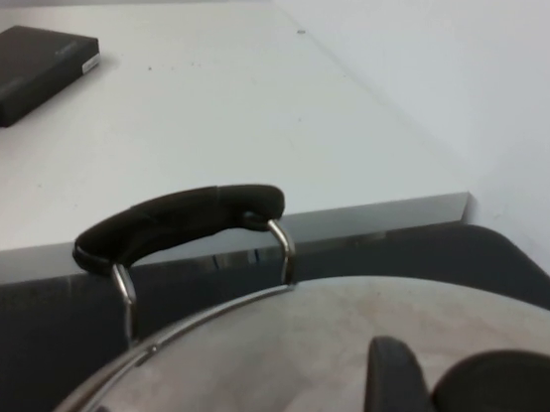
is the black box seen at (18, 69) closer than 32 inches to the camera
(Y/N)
Y.
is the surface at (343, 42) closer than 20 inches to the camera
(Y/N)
N.
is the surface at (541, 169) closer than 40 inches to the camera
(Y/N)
Y.
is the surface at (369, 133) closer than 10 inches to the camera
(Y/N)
N.
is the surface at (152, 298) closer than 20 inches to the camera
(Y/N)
Y.
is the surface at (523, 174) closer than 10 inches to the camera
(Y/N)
N.
